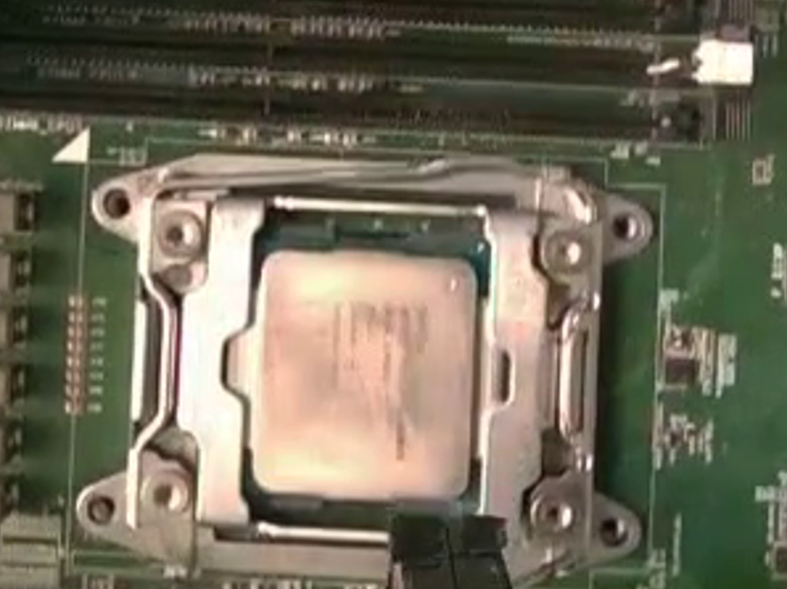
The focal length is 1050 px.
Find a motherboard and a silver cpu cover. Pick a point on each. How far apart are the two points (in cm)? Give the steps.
Motherboard: at (48, 246), depth ~ 19.3 cm
Silver cpu cover: at (371, 331), depth ~ 18.5 cm
Difference across the image ~ 6.1 cm
Depth difference = 19.3 - 18.5 = 0.8 cm
Straight-line distance = sqrt(difference across the image**2 + depth difference**2) = sqrt(6.1**2 + 0.8**2) = 6.2 cm
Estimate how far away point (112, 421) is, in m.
0.19
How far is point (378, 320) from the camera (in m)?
0.18
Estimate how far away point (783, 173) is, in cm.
19.6
